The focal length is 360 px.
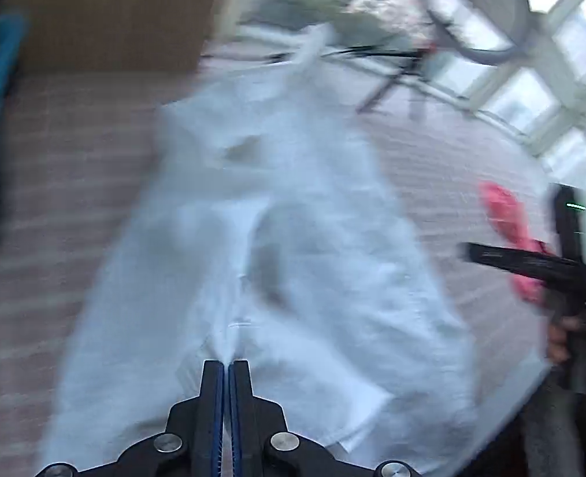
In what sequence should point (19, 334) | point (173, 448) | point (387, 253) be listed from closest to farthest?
point (173, 448), point (19, 334), point (387, 253)

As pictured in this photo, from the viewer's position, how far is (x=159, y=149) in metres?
0.421

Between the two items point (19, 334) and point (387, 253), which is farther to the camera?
point (387, 253)

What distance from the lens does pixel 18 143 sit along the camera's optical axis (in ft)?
1.070

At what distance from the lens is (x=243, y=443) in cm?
7.5

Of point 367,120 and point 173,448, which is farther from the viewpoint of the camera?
point 367,120

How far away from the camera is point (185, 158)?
0.430m

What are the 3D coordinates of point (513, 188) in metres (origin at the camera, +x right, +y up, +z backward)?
(0.804, 0.198, -1.106)

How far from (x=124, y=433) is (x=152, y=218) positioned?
22.7 cm

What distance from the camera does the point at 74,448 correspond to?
215mm

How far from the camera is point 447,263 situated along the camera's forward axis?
0.615m

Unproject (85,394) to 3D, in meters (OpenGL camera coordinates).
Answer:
(-0.176, -0.133, -0.247)

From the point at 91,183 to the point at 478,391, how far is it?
65.4 centimetres

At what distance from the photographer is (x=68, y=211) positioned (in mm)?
323

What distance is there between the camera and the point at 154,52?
0.425 metres

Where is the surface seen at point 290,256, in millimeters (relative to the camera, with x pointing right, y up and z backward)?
(-3, -20, -417)

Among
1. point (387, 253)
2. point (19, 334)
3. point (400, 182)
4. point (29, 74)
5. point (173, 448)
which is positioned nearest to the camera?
point (173, 448)

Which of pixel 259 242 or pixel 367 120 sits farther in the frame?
pixel 367 120

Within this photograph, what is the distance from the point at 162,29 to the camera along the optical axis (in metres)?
0.403

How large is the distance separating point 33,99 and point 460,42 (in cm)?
73.1

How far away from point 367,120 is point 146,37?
18.52 inches

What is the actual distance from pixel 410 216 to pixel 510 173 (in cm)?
86.8

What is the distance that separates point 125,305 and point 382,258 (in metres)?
0.359
